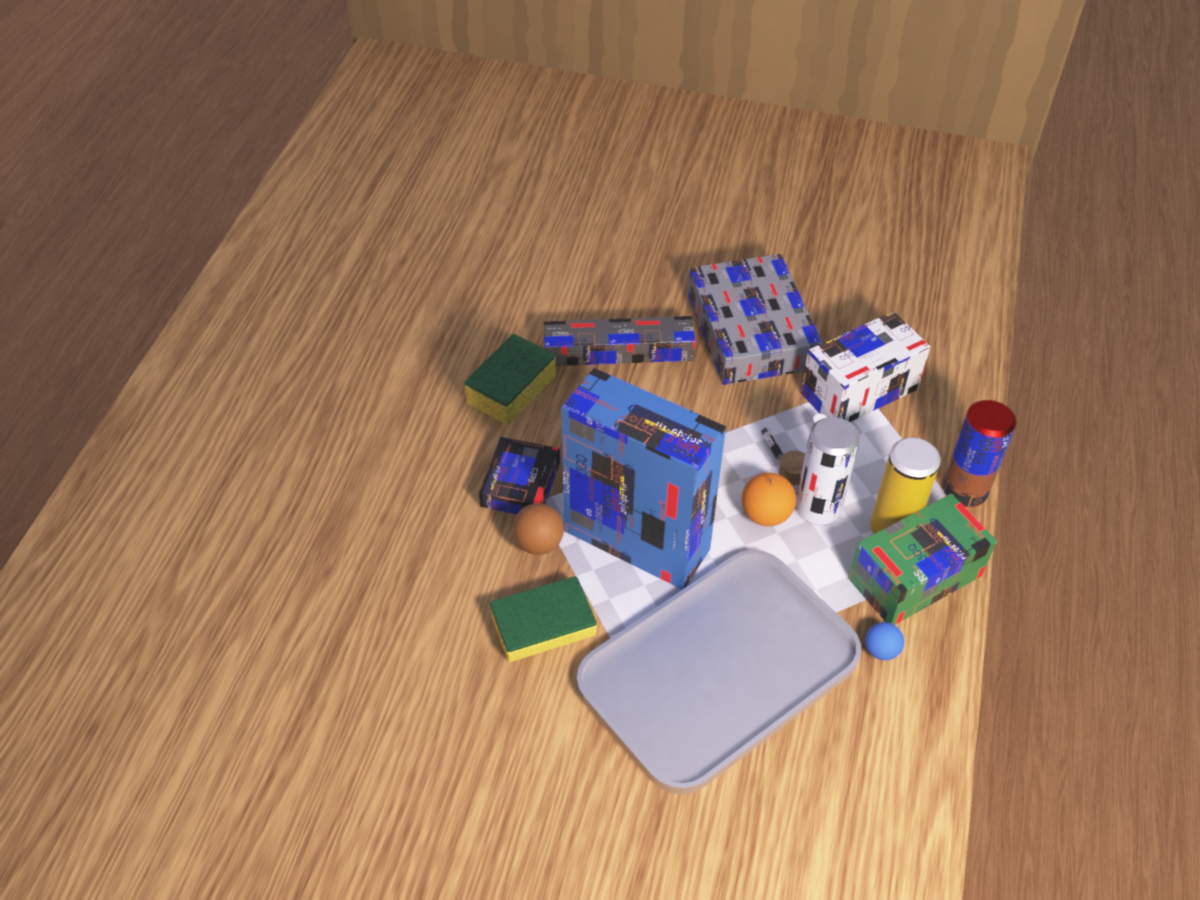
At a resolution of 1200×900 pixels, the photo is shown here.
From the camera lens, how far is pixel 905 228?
1.810 m

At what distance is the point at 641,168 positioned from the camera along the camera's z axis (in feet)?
6.193

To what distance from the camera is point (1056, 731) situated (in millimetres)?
1990

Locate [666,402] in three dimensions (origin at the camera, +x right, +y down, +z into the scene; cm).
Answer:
(6.7, -4.8, 131.4)

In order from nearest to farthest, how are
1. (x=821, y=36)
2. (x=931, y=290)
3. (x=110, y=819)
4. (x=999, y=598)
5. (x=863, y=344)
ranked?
1. (x=110, y=819)
2. (x=863, y=344)
3. (x=931, y=290)
4. (x=821, y=36)
5. (x=999, y=598)

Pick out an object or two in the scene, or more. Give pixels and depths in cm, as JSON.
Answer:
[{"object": "battery", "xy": [772, 443], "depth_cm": 154.8}, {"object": "box", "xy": [640, 476], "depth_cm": 132.0}]

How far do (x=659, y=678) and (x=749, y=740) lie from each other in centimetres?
11.3

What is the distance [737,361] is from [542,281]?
12.08 inches

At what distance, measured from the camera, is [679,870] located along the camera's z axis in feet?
4.034

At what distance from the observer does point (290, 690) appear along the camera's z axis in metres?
1.347

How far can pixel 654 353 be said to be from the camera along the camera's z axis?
163.1 centimetres

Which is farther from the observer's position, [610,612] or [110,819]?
[610,612]

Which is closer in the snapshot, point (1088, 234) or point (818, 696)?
point (818, 696)

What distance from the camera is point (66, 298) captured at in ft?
8.422

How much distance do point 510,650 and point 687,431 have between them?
0.966ft

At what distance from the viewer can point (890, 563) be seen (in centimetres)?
136.8

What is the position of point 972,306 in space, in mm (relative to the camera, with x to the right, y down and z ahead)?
(489, -188, 1713)

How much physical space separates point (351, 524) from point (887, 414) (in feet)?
2.150
